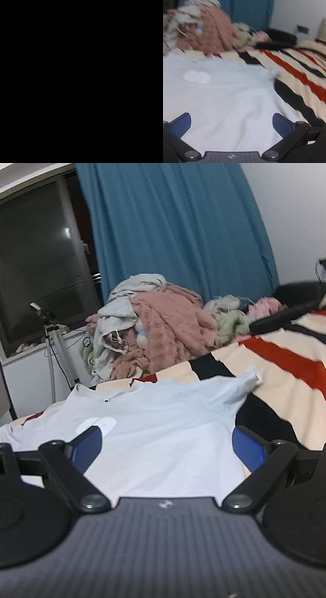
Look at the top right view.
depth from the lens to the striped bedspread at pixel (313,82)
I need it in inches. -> 27.5 in
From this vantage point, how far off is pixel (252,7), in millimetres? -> 1943 mm
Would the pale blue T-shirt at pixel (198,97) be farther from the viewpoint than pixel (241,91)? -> no
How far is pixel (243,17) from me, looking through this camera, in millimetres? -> 1946 mm
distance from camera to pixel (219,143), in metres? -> 0.289 m
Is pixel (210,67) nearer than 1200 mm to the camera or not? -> yes
